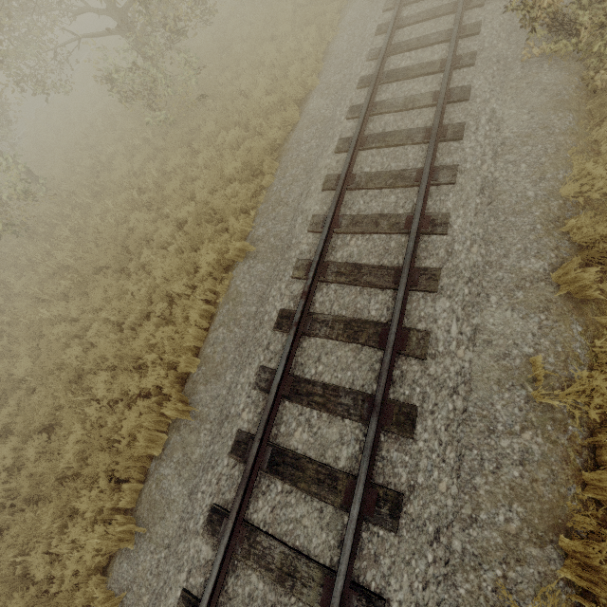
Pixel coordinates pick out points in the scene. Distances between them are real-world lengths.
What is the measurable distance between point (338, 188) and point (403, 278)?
94.3 inches

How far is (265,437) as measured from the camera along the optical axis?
448cm

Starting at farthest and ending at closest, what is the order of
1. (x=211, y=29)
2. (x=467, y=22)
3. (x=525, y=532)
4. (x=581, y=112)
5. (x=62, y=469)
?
(x=211, y=29), (x=467, y=22), (x=62, y=469), (x=581, y=112), (x=525, y=532)

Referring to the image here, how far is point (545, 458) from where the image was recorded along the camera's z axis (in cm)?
345

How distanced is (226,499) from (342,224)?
191 inches

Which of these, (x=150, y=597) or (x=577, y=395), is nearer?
(x=577, y=395)

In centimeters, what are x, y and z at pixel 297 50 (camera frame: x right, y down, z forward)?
(-20, -840, 1009)

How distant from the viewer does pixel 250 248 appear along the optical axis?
6.51 m

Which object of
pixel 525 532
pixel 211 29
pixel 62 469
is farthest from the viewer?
pixel 211 29

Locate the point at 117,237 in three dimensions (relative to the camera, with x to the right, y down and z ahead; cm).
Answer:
(-571, -202, 930)

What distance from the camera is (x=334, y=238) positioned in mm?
5664

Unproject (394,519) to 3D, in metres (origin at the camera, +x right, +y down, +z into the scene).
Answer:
(1.06, 2.52, 3.54)

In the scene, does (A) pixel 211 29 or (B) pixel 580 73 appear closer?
(B) pixel 580 73

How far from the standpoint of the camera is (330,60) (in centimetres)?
861

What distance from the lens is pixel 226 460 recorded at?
4.65m

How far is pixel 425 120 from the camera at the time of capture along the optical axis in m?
6.05

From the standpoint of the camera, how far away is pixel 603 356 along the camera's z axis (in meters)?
3.90

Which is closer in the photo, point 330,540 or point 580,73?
point 330,540

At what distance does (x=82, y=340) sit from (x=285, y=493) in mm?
7093

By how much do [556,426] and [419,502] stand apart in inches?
72.1

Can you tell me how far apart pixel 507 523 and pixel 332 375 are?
2.57 m

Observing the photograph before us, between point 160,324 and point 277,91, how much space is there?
7305 mm

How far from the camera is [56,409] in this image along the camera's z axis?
737 centimetres
